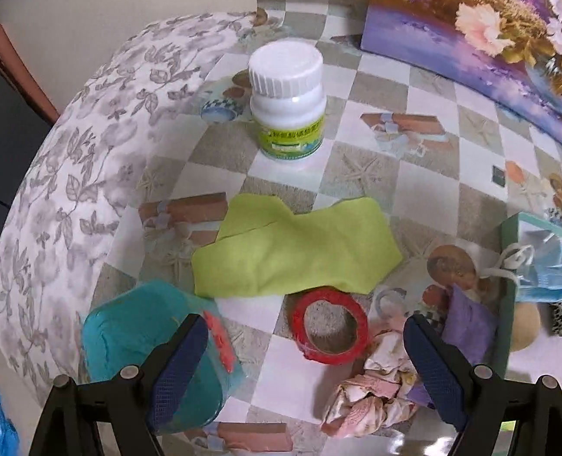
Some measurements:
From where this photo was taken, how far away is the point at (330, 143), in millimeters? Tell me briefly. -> Relative to the camera, the point at (330, 143) sits at a depth of 246 millimeters.
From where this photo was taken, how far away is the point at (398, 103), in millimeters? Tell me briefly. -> Relative to the camera, the point at (398, 103) sits at a depth of 260 millimeters.
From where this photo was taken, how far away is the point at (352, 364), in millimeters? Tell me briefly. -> Relative to the camera, the point at (352, 364) sits at a depth of 179 millimeters.
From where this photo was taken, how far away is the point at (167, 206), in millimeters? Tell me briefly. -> Relative to the camera, the point at (167, 206) sits at a depth of 239 millimeters.
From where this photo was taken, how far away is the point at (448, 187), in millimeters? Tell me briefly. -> Relative to the camera, the point at (448, 187) sits at a depth of 221 millimeters.
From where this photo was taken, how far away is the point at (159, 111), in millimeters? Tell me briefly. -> Relative to the camera, the point at (159, 111) sits at a depth of 289 millimeters.
